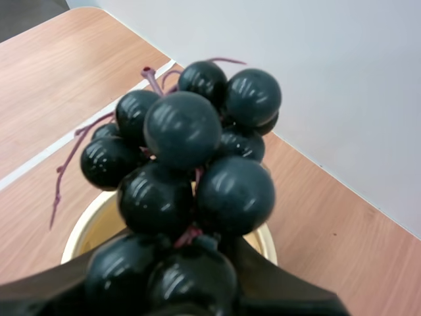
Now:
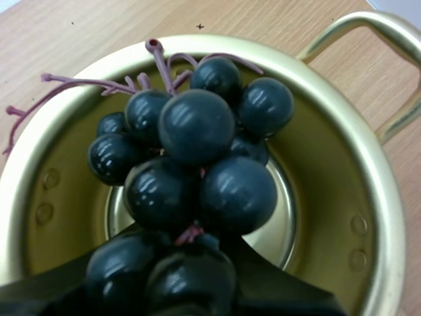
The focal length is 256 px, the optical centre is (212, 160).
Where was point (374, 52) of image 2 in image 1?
[272, 153]
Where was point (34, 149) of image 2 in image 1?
[81, 232]
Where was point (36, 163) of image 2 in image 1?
[82, 240]
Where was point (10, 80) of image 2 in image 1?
[49, 197]
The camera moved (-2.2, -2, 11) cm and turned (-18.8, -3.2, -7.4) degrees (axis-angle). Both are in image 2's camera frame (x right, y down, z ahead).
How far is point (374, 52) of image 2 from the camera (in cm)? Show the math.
Match in image 1: (272, 153)
Lens distortion: small
Without the rotation = (272, 153) rotated by (18.8, 3.2, 7.4) degrees = (298, 74)
Parallax in x = 298 − 374 = -76 px
Pixels from centre = 298 − 212 = 86 px
Depth = (focal length × move right − pixels from centre × move ahead) ÷ parallax = (256 × (-2.2) − 86 × 11) ÷ (-76) = (-563.2 − 946) ÷ (-76) = -1509.2 ÷ (-76) = 19.9 cm
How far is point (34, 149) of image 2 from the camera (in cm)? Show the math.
Match in image 1: (81, 232)
Lens distortion: small
Without the rotation = (81, 232) rotated by (18.8, 3.2, 7.4) degrees = (99, 130)
Parallax in x = 99 − 34 = 65 px
Pixels from centre = 99 − 212 = -113 px
Depth = (focal length × move right − pixels from centre × move ahead) ÷ parallax = (256 × (-2.2) − (-113) × 11) ÷ 65 = (-563.2 − (-1243)) ÷ 65 = 679.8 ÷ 65 = 10.5 cm
